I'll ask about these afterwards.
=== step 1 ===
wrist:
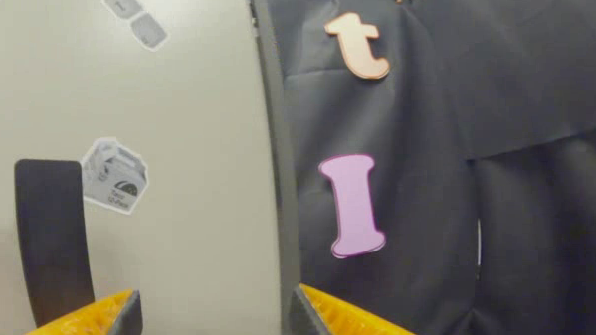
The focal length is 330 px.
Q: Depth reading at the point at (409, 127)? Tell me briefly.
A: About 95.0 cm.
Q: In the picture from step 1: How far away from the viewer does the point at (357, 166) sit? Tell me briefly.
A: Roughly 88.1 cm from the viewpoint.
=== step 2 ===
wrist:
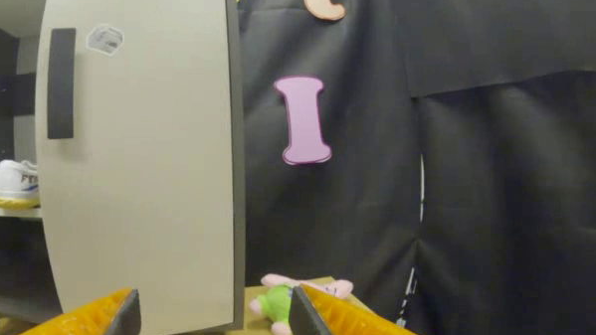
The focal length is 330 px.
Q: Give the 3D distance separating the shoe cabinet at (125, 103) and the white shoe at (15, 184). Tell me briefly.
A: Roughly 20.7 cm.
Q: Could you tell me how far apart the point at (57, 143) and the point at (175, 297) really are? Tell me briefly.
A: 28.1 cm
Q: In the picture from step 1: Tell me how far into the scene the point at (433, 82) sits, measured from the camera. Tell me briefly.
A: Estimated at 100.3 cm.
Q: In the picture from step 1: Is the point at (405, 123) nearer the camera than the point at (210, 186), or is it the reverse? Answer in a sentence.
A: I'd say the point at (210, 186).
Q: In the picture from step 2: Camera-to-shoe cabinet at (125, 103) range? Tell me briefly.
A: Somewhere near 33.2 cm.
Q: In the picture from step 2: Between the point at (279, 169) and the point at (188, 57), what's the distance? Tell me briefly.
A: Best guess: 63.2 cm.
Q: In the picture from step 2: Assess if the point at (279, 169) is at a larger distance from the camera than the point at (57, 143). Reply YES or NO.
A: YES.
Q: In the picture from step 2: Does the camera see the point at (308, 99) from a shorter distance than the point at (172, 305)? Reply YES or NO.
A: NO.
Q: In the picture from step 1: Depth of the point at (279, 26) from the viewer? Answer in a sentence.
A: The camera is 95.0 cm from the point at (279, 26).
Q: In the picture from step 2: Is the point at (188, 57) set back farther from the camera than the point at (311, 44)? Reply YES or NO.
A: NO.
